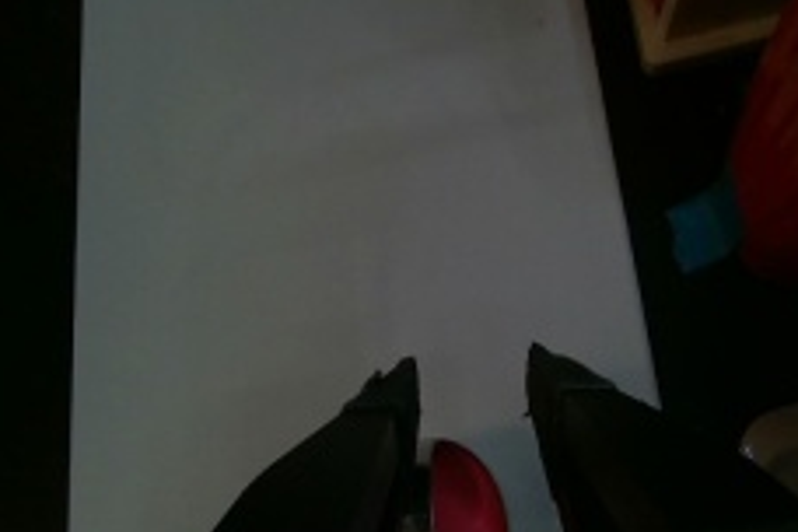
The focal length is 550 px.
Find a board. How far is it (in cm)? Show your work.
Pixel: (313, 257)
Opposite edges: (73, 311), (644, 327)
Apparent size = sqrt((644 - 73)^2 + (327 - 311)^2) = 571 px
Physical size ≈ 25.6 cm
Distance from the camera = focal length * physical size / apparent size = 550 * 25.6 / 571 = 24.7 cm
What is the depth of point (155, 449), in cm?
23.7
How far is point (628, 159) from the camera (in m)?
0.237
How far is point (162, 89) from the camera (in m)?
0.268
